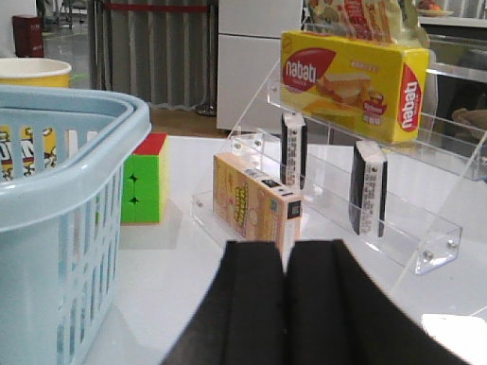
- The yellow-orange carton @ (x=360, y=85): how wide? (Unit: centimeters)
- Looks like 9.3 cm.
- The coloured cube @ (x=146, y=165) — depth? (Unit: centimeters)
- The camera is 54.8 cm from the coloured cube @ (x=146, y=165).
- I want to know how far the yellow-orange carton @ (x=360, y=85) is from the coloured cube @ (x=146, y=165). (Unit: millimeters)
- Around 264 mm, point to point.
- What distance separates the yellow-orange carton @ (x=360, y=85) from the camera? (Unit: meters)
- The depth is 0.476 m.
